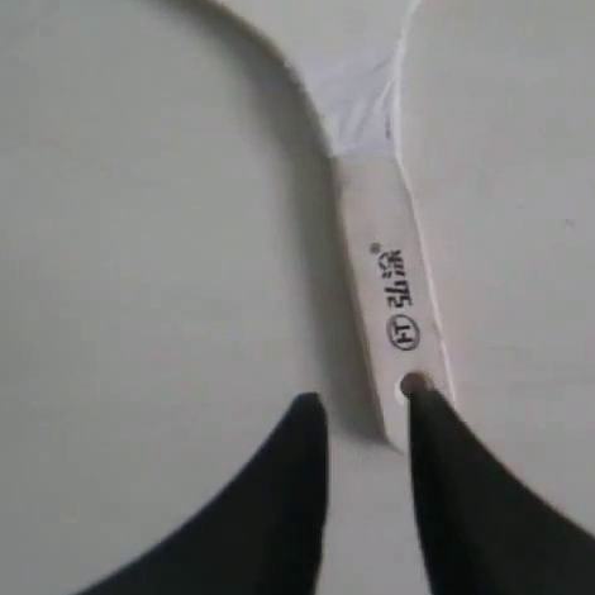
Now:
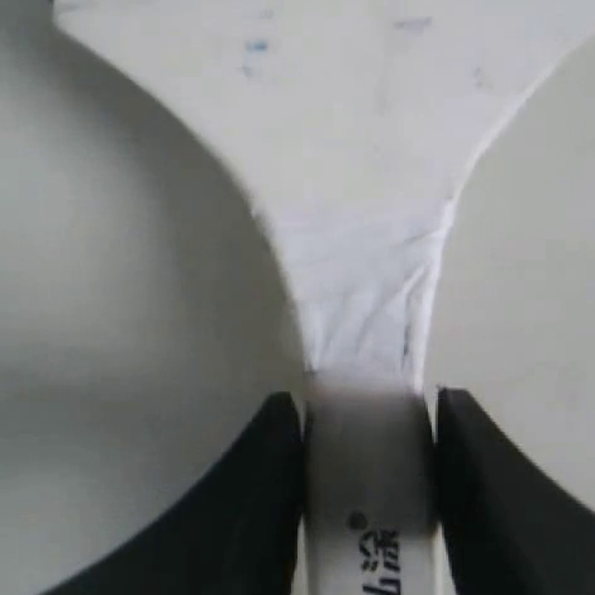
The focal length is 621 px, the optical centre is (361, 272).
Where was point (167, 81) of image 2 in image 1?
out of view
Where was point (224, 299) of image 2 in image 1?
[253, 108]
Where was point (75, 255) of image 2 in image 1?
[149, 68]
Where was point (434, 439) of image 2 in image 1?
on the gripper
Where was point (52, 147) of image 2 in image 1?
out of view
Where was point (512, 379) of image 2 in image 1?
[449, 176]
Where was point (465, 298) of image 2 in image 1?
[419, 115]
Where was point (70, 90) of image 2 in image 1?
out of view
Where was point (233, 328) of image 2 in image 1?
[258, 130]
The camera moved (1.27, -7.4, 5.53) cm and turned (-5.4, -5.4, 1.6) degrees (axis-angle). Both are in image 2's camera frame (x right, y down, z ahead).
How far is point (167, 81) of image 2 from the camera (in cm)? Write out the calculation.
In image 1: out of view, so can't triangulate
Estimated depth ≈ 10.1 cm
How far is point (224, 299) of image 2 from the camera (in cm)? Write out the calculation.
In image 1: (253, 108)
Lens distortion: small
With the camera's turn undone = (253, 108) rotated by (5.4, 5.4, -1.6) degrees = (305, 48)
Parallax in y = 48 - 299 = -251 px
Pixels from centre = 48 - 272 = -224 px
Depth = (focal length · move down - pixels from centre · move ahead) / parallax = (621 · (-7.4) - (-224) · 5.53) / (-251) = (-4595.4 - (-1238.72)) / (-251) = -3356.68 / (-251) = 13.4 cm
